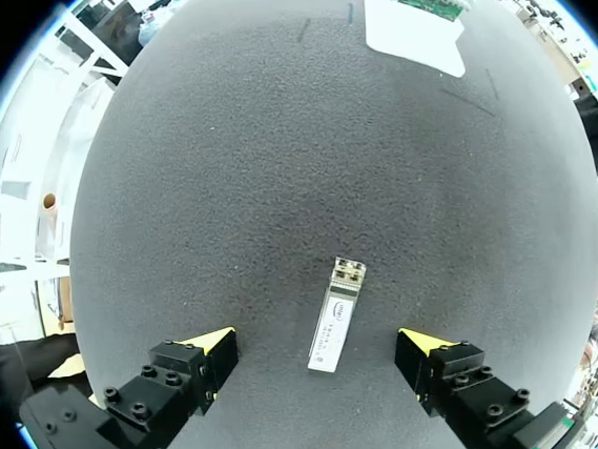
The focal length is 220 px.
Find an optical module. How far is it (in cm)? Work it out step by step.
Pixel: (335, 328)
Opposite edges: (321, 311), (350, 320)
Size in pixels = √((350 - 321)² + (320 - 311)²) = 30 px
Actual size ≈ 1.4 cm
Distance = focal length × actual size / size in pixels = 220 × 1.4 / 30 = 10.3 cm
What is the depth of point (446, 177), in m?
0.104
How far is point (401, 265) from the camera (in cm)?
10.5
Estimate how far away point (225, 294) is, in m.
0.104
